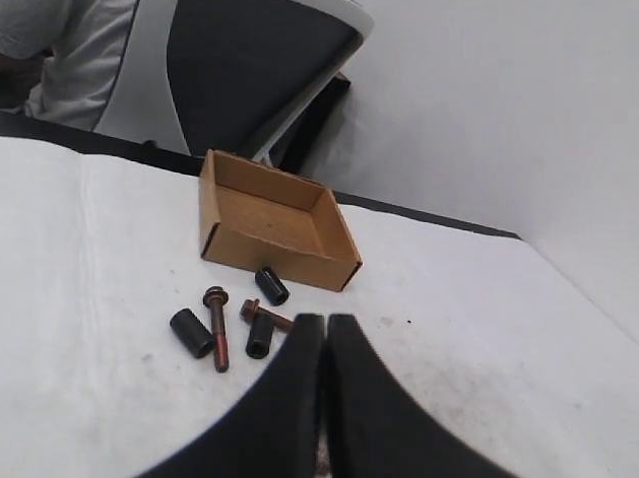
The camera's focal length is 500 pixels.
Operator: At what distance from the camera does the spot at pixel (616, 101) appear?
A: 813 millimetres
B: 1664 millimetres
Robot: A: 813 millimetres
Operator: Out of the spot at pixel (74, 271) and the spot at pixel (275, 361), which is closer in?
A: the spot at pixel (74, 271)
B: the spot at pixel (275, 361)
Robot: B: the spot at pixel (275, 361)
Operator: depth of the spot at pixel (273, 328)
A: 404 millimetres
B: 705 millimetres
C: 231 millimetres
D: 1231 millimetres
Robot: A: 404 millimetres
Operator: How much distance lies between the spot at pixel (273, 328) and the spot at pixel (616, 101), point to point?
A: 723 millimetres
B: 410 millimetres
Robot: A: 723 millimetres
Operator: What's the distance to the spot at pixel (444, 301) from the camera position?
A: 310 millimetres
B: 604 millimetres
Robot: B: 604 millimetres
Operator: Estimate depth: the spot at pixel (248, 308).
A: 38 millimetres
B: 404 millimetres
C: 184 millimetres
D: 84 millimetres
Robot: B: 404 millimetres
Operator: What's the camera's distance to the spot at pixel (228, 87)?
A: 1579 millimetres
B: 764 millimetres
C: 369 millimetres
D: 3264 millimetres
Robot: B: 764 millimetres
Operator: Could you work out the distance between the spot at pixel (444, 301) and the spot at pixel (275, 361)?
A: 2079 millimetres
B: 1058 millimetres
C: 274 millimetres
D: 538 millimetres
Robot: D: 538 millimetres
